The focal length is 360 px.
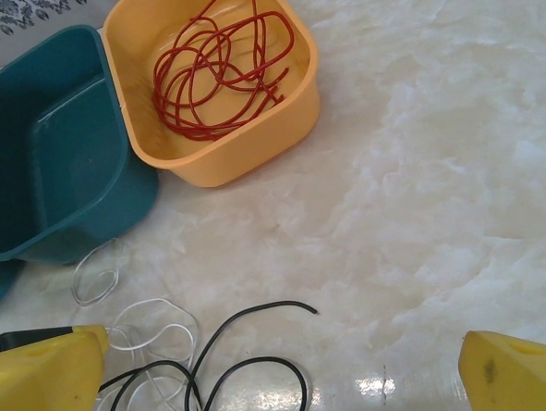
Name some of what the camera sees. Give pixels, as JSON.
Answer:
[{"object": "red cable", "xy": [219, 70]}]

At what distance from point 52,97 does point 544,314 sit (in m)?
0.522

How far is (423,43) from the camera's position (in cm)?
32.0

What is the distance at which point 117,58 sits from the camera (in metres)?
0.357

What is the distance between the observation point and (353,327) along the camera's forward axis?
0.808 ft

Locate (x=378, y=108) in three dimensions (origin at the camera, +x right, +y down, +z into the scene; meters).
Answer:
(0.090, -0.082, 0.309)

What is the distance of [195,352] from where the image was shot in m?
0.275

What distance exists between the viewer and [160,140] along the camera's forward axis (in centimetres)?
34.2

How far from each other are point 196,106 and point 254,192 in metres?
0.122

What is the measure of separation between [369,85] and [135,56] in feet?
0.835

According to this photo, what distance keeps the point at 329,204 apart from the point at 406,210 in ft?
0.191

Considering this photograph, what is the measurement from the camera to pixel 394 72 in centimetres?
31.8

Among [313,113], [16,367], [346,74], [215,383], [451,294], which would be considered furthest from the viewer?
[346,74]

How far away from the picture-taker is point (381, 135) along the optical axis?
0.298m

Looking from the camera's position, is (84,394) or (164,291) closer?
(84,394)

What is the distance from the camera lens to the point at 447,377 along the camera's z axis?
0.217 metres

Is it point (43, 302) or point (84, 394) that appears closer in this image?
point (84, 394)

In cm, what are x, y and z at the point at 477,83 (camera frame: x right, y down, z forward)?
(16.4, -9.8, 28.9)
